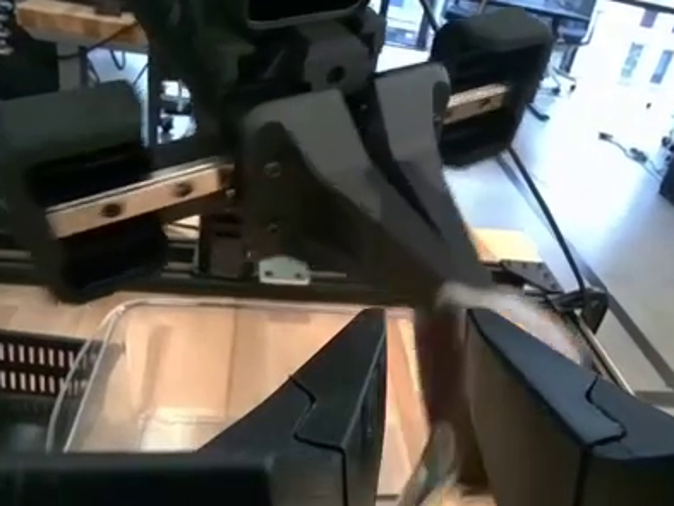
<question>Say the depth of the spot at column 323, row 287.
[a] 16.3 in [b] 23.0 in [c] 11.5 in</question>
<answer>b</answer>
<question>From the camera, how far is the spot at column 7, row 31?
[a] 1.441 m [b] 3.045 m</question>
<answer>a</answer>
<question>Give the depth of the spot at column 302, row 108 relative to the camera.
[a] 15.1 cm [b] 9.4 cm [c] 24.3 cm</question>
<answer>a</answer>
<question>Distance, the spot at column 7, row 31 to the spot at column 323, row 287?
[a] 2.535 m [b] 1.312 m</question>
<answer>b</answer>
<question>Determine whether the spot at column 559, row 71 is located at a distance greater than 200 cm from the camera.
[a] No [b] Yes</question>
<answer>b</answer>
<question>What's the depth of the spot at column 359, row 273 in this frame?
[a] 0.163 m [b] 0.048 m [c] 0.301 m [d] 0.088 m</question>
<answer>a</answer>
